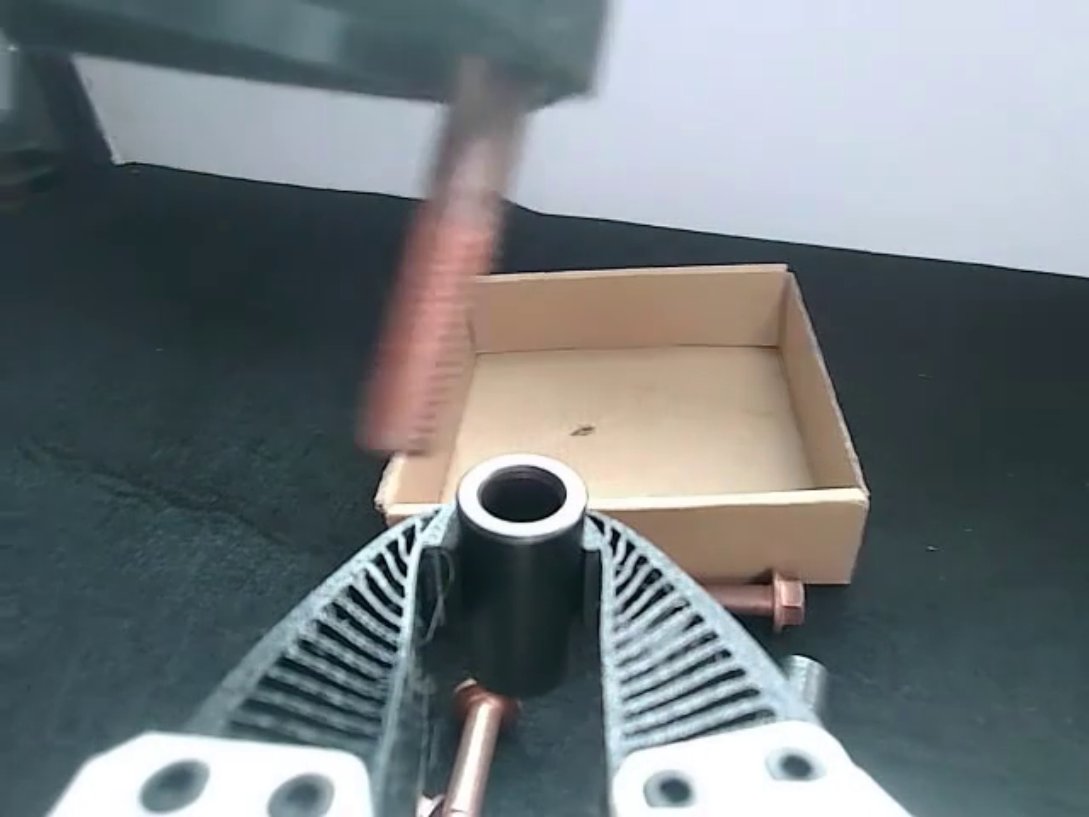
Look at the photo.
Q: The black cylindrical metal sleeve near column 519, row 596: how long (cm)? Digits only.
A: 4.2
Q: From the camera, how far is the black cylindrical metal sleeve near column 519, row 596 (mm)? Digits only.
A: 117
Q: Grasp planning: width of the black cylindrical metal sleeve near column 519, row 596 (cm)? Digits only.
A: 2.0
